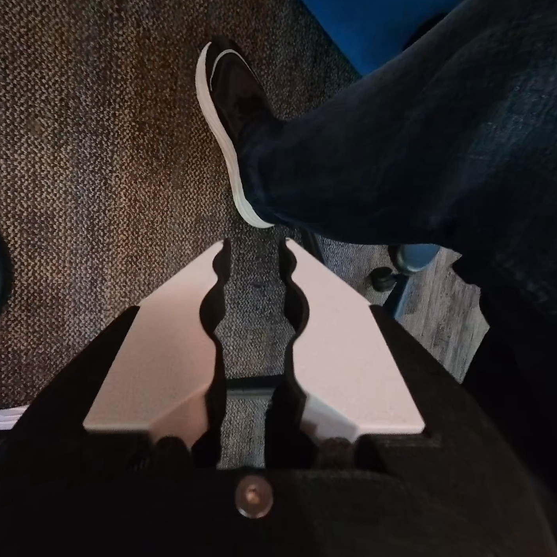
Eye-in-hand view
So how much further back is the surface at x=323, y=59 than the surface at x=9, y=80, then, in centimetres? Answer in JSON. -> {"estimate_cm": 28.7}
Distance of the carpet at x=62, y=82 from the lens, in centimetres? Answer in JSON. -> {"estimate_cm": 41.9}
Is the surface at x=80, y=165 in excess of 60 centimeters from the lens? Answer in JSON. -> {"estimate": false}
